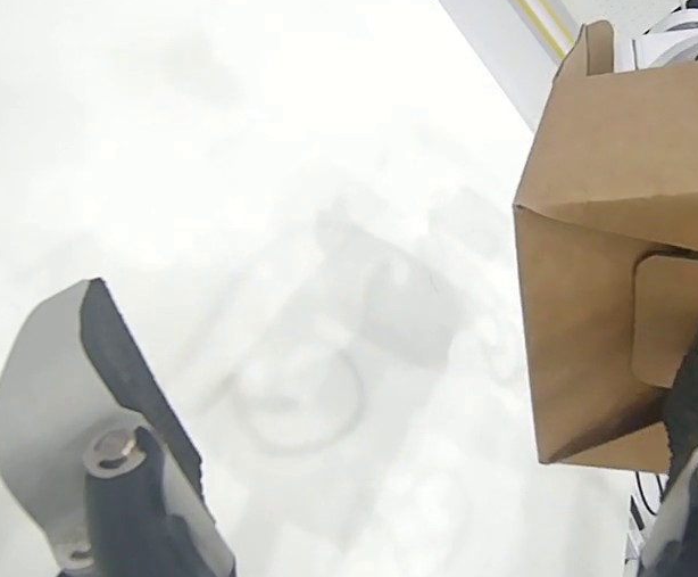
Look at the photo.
(1) What's the distance from my viewpoint to the spot at 599,357?
Solution: Around 4.6in.
(2) Depth reading at the spot at 2,545?
Solution: The depth is 8.2in.
(3) Distance of the spot at 6,516 from the lens?
Solution: Around 8.4in.
(4) Could you check which is nearer to the camera, the spot at 118,410 or the spot at 517,57?
Solution: the spot at 118,410
(5) Would the spot at 424,501 be farther from the viewpoint than the spot at 93,480?
Solution: yes
(6) How far off is the spot at 118,410 from the spot at 517,57?
Solution: approx 106.3in
